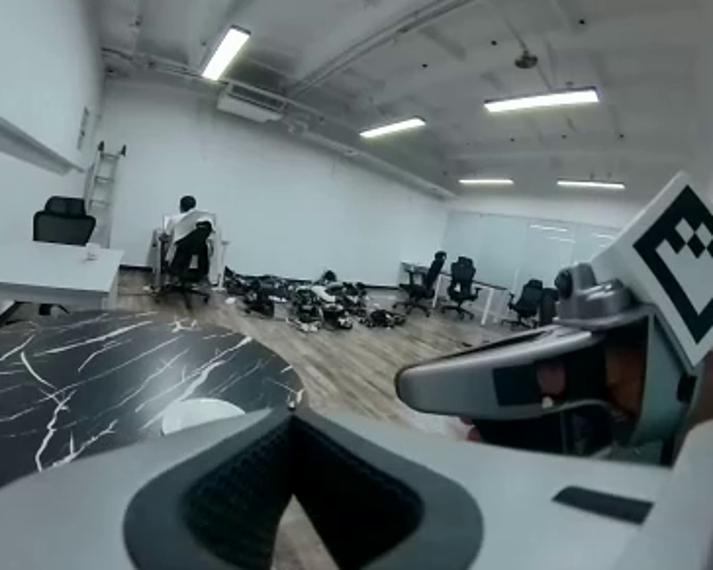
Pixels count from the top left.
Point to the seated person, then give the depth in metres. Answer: column 183, row 234, 2.58m
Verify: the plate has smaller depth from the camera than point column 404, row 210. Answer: Yes.
